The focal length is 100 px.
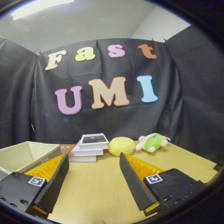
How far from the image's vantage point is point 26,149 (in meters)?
0.34

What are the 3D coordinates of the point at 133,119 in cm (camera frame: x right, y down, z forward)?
(21.8, 8.0, 103.6)

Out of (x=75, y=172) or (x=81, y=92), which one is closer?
(x=75, y=172)

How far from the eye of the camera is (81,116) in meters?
1.07

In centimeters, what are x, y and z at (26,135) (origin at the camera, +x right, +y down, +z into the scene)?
(-100.9, 32.5, 87.5)

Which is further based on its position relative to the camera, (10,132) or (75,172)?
(10,132)

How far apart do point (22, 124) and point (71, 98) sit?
70.9 centimetres

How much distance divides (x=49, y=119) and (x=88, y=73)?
78.2 cm

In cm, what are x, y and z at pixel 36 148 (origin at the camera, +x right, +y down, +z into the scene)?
(-36.4, 20.6, 37.1)

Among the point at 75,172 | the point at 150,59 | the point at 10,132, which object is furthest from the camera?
the point at 150,59

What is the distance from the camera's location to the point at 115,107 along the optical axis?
105.2 centimetres

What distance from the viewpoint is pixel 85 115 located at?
107.1 centimetres

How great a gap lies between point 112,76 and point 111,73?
1.82 inches

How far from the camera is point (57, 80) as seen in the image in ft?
3.57

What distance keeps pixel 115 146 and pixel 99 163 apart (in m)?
0.15

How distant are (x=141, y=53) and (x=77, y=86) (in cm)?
92.7

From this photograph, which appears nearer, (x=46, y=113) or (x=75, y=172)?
(x=75, y=172)

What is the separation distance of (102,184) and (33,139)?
1170mm

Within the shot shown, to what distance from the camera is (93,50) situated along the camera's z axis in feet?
3.53

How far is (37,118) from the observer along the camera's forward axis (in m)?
1.02

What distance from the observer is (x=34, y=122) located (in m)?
1.02

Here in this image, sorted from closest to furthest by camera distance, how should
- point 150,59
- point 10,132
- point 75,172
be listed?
point 75,172
point 10,132
point 150,59

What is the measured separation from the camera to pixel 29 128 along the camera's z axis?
94.3cm
